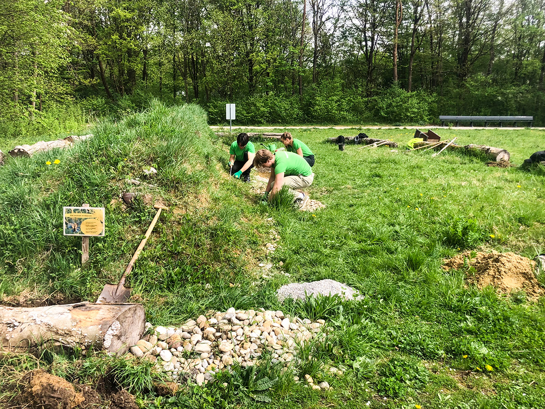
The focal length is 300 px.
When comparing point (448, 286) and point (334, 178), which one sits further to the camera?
point (334, 178)

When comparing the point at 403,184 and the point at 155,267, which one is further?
the point at 403,184

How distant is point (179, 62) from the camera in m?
28.2

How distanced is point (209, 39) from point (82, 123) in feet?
49.8

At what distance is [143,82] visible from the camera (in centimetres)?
2709

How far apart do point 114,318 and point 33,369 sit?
1.83ft

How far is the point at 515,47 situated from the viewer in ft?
84.1

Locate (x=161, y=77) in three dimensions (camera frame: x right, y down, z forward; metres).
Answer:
(-10.95, -12.47, 29.28)

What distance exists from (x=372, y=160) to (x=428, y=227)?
490 centimetres

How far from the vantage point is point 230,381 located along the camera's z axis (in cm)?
222

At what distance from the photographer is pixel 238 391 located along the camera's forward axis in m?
2.20

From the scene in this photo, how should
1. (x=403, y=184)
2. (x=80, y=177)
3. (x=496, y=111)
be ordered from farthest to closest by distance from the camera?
(x=496, y=111) → (x=403, y=184) → (x=80, y=177)

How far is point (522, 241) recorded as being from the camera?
3.94m

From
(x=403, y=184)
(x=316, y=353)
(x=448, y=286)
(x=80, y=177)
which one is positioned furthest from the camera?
(x=403, y=184)

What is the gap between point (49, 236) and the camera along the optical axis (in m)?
3.42

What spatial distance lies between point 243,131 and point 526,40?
2548 cm

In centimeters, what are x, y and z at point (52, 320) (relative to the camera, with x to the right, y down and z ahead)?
(-178, 94, 240)

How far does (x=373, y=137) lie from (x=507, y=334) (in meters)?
13.4

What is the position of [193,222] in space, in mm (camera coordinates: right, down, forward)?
(-1053, 240, 3971)

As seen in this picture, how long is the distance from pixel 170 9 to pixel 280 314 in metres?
29.3

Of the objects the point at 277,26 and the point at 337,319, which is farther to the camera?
the point at 277,26

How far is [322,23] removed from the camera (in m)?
28.4

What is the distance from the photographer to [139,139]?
483cm
